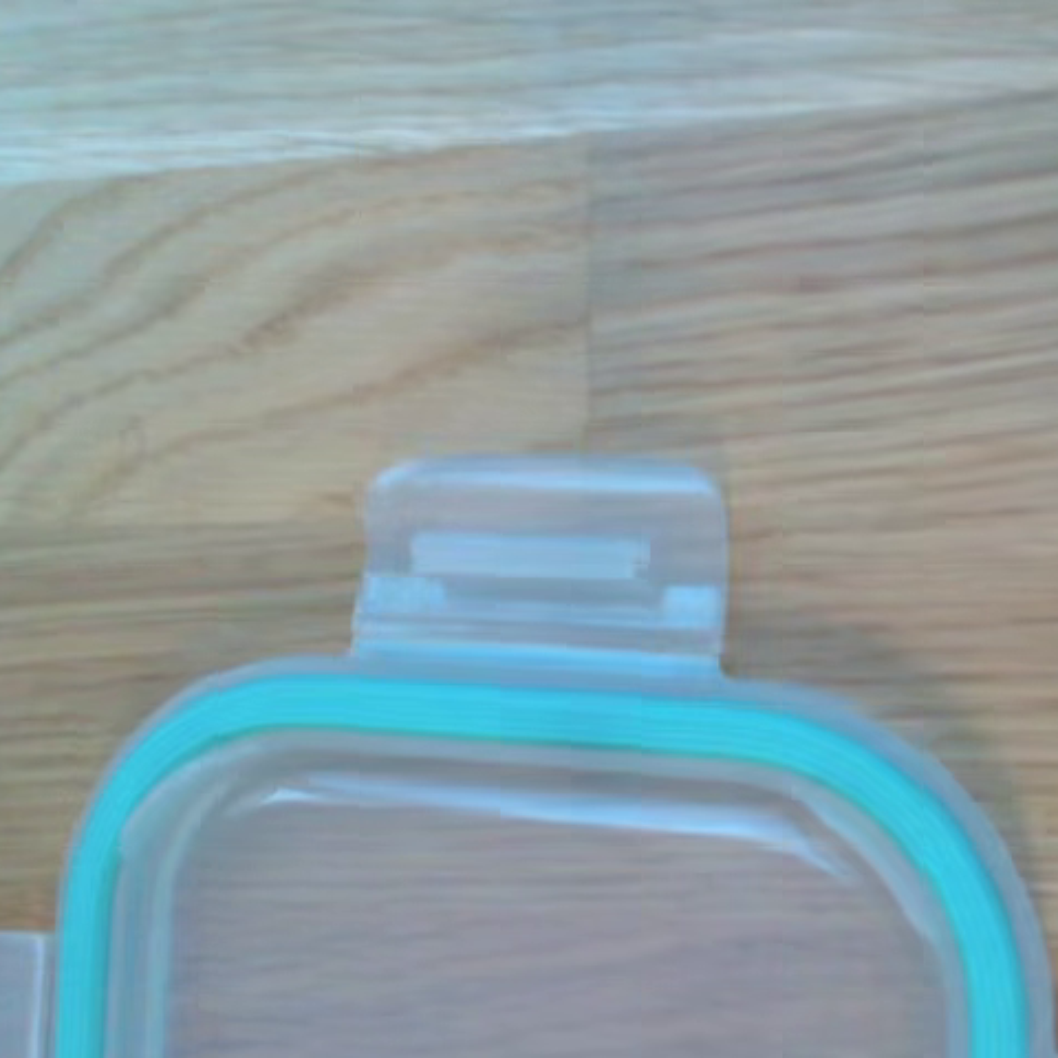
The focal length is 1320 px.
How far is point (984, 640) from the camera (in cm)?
15.9
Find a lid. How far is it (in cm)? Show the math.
Position in the image: (512, 832)
Edge pixels: (120, 758), (926, 758)
Span in pixels = 926 - 120 = 806 px
Actual span ≈ 10.7 cm
Distance = focal length × actual span / span in pixels = 1320 × 10.7 / 806 = 17.5 cm
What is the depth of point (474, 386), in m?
0.177
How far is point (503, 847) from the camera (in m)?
0.172
